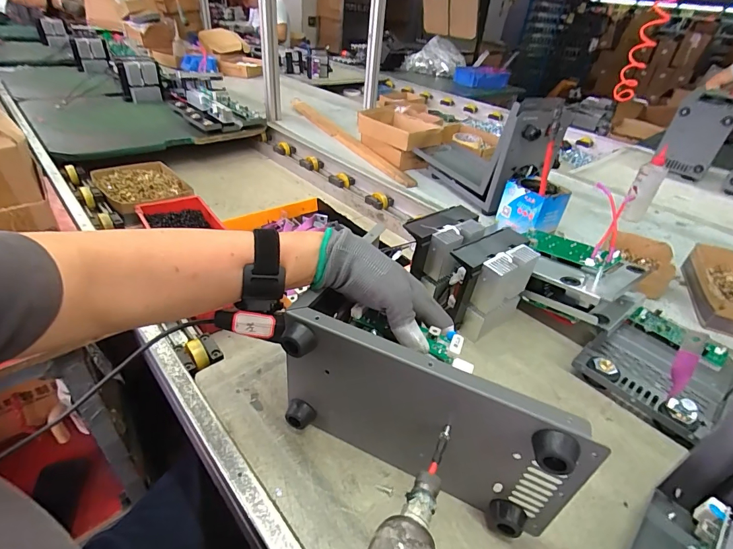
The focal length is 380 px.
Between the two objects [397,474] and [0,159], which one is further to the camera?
[0,159]

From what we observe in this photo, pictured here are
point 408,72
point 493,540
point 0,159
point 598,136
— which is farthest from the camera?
point 408,72

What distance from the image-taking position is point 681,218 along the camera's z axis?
37.06 inches

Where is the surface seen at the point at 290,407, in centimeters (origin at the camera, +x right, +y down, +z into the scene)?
(-7.9, 13.8, 39.6)

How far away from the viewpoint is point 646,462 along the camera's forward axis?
0.41m

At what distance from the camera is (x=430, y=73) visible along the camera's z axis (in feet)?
7.74

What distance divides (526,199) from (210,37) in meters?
1.88

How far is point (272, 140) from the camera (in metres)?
1.21

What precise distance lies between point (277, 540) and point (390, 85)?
2.15 m

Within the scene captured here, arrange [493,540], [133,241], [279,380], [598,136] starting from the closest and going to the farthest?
[133,241] < [493,540] < [279,380] < [598,136]

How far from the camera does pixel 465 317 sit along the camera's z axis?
0.55 meters

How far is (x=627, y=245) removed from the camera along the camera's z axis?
0.74 metres

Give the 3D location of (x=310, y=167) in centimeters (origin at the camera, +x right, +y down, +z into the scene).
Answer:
(-16.2, -30.9, 110.6)

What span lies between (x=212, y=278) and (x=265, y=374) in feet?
0.63

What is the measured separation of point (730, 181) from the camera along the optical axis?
3.763 ft

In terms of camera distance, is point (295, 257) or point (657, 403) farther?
point (657, 403)

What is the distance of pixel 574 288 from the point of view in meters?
0.53

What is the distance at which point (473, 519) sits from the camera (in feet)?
1.17

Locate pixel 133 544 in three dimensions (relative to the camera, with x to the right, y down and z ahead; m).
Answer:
(-0.275, 0.318, 0.449)

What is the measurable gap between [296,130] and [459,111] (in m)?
1.02

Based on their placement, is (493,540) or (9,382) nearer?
(493,540)

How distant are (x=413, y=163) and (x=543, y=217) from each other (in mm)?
401

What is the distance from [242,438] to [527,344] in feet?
1.28
